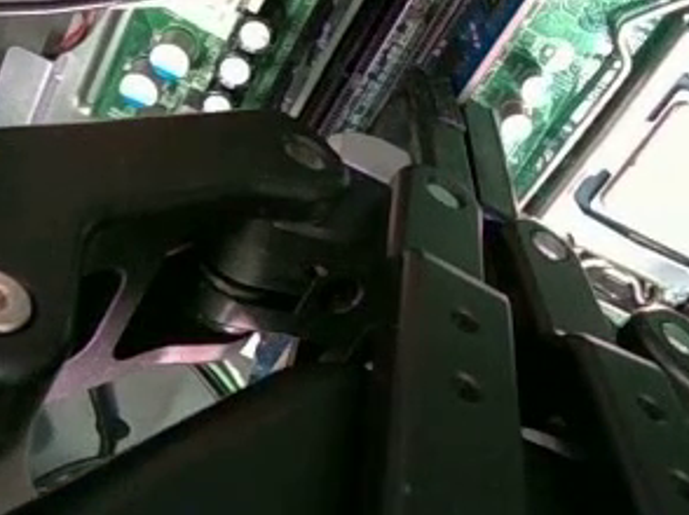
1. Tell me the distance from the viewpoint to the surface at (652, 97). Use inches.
About 7.2 in
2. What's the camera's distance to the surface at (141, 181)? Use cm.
About 10.0 cm
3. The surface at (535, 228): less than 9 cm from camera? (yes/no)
No
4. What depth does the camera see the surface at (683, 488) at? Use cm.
About 8.8 cm
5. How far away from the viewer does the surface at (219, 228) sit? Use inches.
About 4.4 in
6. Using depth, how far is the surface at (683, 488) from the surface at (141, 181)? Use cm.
About 6.2 cm
